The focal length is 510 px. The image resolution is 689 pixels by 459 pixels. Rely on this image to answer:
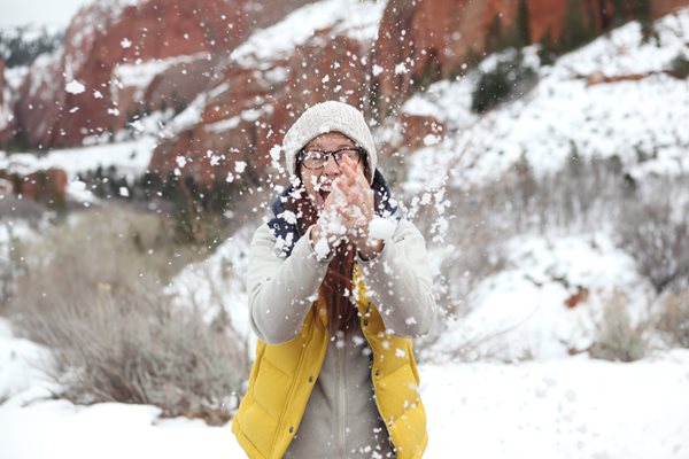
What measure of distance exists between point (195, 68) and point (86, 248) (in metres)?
7.88

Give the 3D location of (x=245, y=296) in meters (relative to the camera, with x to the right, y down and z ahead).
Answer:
(-0.83, 0.56, 4.30)

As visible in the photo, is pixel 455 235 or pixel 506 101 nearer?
pixel 506 101

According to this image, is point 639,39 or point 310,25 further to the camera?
point 639,39

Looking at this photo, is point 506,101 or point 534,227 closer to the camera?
point 506,101

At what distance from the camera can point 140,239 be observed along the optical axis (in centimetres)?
924

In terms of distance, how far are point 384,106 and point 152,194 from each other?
2555 mm

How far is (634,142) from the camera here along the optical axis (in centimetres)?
1820

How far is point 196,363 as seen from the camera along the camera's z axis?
3896 millimetres

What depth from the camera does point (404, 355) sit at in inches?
45.1

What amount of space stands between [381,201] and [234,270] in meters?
3.22

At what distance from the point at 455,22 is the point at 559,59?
23947 mm

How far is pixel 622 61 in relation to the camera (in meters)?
22.2

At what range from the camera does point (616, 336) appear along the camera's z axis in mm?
4719

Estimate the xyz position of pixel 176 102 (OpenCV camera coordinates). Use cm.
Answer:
(-90, -68, 276)

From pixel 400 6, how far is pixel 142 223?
930 cm

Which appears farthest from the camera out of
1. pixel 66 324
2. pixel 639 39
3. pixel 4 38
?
pixel 639 39

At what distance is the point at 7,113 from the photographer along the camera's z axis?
1222cm

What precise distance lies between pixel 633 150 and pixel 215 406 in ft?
60.5

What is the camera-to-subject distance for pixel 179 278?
4535 millimetres

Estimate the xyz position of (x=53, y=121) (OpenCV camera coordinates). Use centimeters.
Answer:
(-184, -69, 326)

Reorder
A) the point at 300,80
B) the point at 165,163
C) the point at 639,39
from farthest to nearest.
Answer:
the point at 639,39 → the point at 165,163 → the point at 300,80

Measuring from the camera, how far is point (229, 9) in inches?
100
